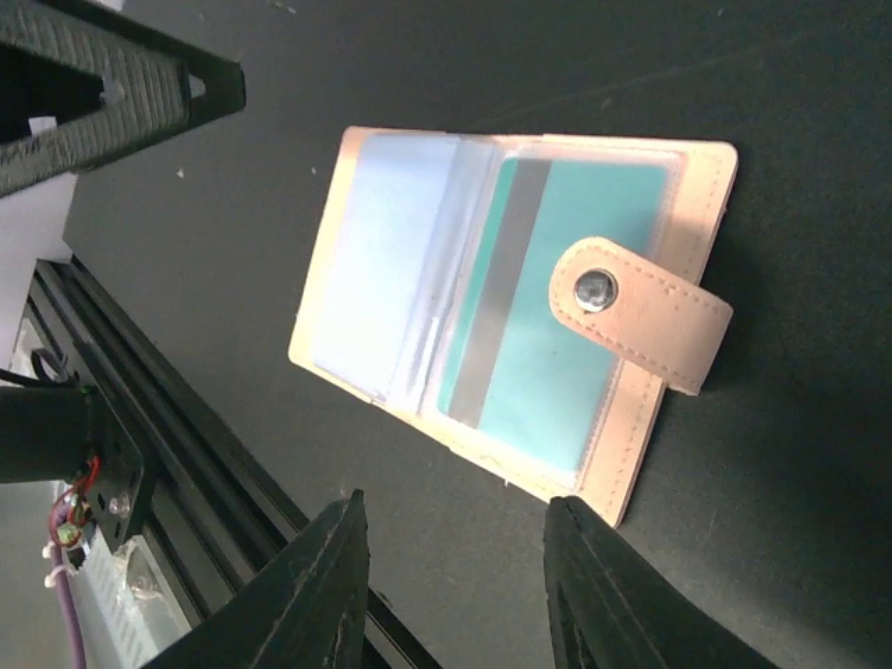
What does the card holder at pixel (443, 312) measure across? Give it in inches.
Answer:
4.1 in
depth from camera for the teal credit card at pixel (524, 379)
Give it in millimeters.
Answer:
161 mm
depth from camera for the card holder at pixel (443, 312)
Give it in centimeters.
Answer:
18.3 cm
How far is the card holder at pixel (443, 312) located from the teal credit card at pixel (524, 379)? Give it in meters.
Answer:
0.038 m
